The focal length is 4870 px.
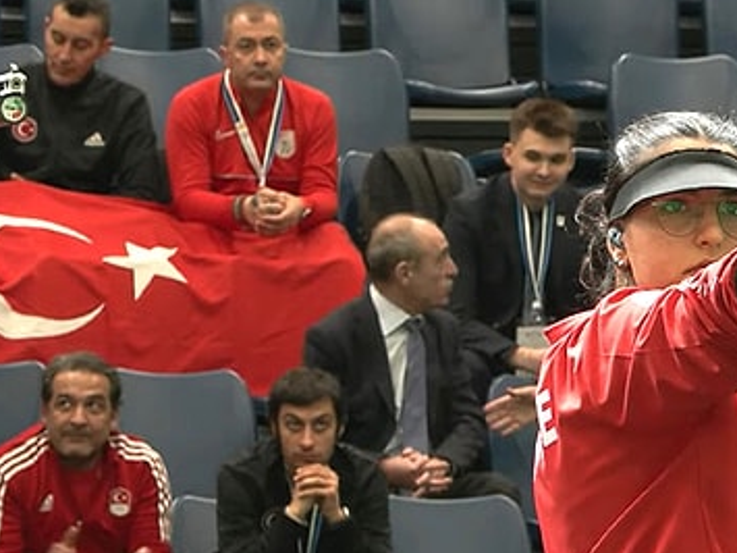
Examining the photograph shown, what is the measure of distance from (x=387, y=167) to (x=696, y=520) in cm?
981

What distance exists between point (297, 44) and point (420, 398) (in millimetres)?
4556

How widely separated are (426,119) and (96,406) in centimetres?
604

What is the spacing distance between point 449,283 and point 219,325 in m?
1.03

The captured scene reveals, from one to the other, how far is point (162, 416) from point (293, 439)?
1431mm

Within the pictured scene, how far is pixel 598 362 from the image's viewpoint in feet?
21.4

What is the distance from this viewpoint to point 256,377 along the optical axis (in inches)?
619

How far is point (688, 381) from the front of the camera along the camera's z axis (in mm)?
6119

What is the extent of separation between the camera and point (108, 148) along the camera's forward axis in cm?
1677

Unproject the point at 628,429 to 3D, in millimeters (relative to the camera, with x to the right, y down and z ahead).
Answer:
(347, 204, 6510)

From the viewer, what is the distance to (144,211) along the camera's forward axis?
16.1m

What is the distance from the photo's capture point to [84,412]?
13268 millimetres

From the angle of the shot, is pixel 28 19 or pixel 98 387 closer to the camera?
pixel 98 387

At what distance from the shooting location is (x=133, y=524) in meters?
13.3

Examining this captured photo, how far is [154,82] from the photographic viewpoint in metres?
17.8

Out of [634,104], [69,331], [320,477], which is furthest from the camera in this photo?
[634,104]

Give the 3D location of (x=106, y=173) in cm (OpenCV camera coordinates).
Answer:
(-91, -36, 1691)

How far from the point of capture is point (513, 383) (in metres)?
15.1

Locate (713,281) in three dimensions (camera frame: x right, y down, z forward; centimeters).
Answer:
(42, 1, 590)

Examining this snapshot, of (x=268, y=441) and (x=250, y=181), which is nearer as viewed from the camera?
(x=268, y=441)

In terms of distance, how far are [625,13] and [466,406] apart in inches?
199

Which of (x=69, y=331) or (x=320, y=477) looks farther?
(x=69, y=331)

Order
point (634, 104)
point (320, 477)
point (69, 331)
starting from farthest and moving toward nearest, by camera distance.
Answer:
point (634, 104) → point (69, 331) → point (320, 477)
